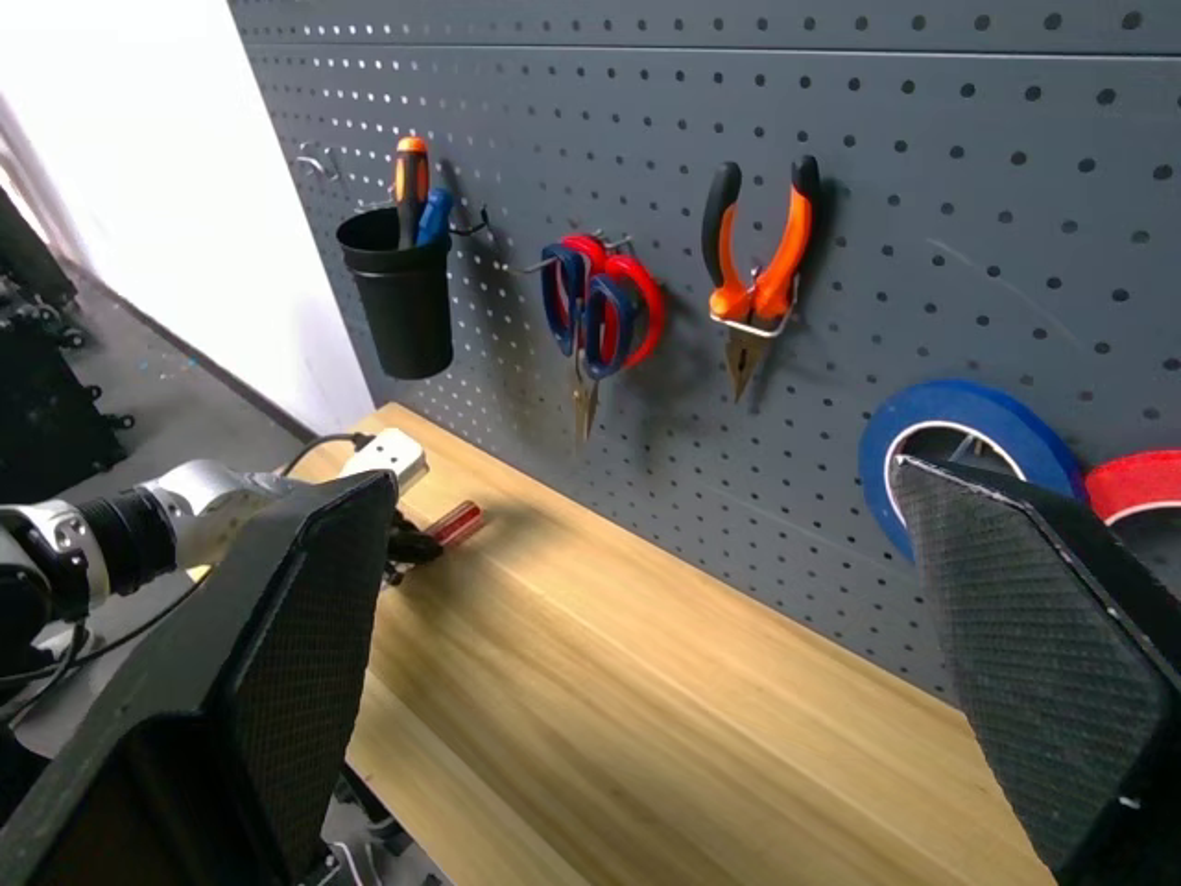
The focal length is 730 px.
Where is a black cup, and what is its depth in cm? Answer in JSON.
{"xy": [399, 281], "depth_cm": 51.8}
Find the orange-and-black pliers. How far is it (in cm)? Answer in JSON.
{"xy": [757, 309], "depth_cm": 38.3}
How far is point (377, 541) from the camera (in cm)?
9.6
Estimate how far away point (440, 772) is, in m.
0.507
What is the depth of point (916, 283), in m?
0.339
